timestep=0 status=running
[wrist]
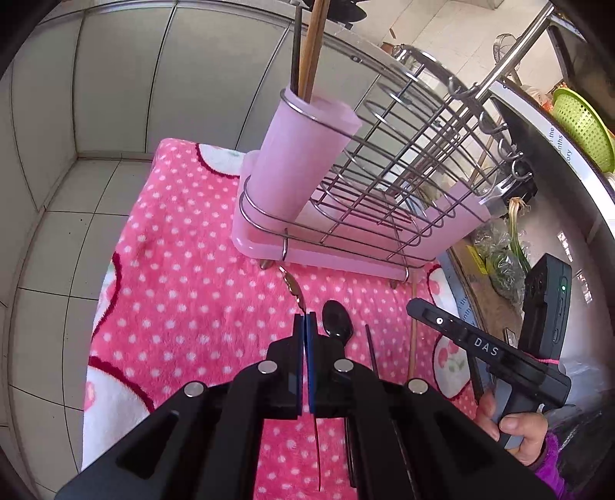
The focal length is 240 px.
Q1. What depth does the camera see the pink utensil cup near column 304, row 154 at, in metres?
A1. Close to 0.155 m.

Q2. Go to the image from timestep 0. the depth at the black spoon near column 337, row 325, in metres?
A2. 0.243 m or so.

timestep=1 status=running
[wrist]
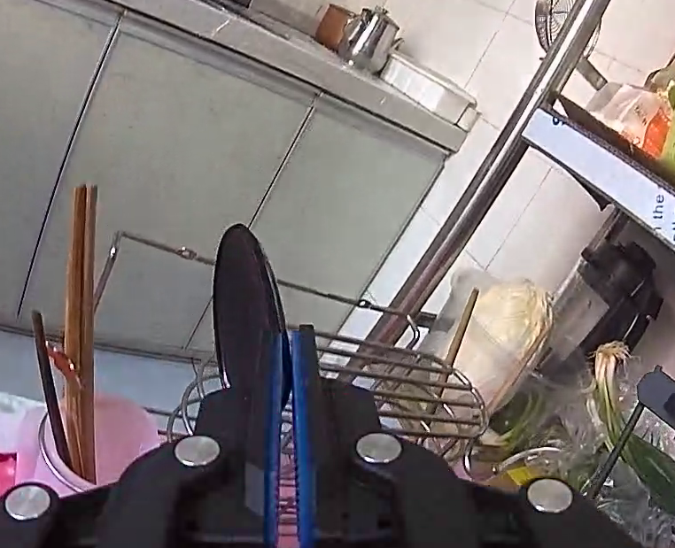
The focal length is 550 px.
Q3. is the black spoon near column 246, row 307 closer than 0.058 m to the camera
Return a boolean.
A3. false

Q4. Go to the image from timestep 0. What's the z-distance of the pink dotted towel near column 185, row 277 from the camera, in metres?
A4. 0.199 m.

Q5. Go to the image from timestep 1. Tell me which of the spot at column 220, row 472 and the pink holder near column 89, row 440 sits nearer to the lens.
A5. Closer: the spot at column 220, row 472

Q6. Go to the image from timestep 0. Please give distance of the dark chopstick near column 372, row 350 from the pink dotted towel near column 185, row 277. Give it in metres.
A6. approx 0.212 m

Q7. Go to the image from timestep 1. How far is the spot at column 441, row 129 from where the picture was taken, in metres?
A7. The camera is 1.158 m from the spot at column 441, row 129.

